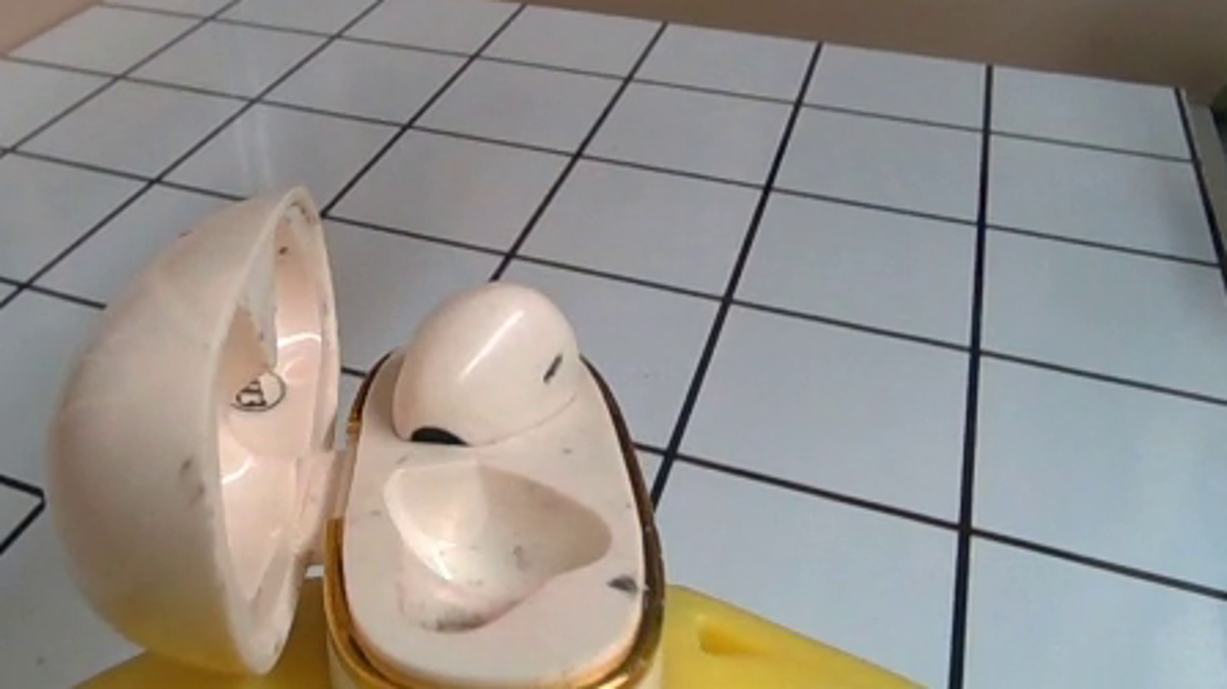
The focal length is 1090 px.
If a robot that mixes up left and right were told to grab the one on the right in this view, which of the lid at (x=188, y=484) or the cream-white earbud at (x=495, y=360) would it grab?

The lid

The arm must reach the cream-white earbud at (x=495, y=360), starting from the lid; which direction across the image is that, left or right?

Right

